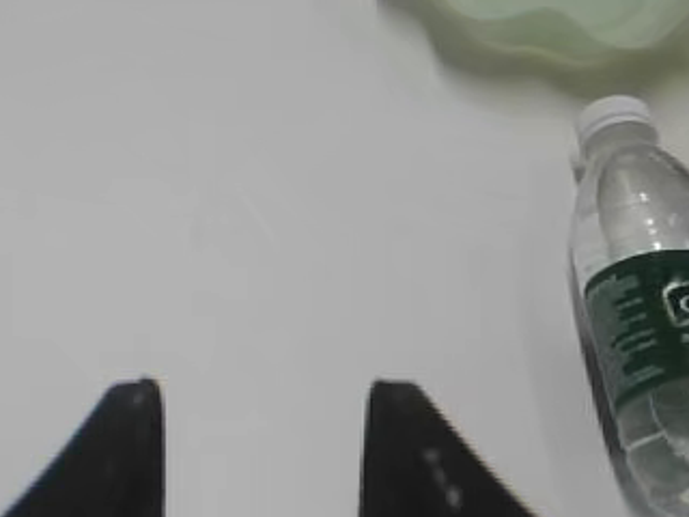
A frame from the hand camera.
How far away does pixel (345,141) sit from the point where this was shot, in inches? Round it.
19 inches
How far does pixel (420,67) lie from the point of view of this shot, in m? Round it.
0.52 metres
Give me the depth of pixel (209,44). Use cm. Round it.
53 centimetres
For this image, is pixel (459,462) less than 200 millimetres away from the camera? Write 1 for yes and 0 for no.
1
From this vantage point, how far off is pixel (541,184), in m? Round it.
0.48 metres
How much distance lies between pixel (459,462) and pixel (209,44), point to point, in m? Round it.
0.45 metres
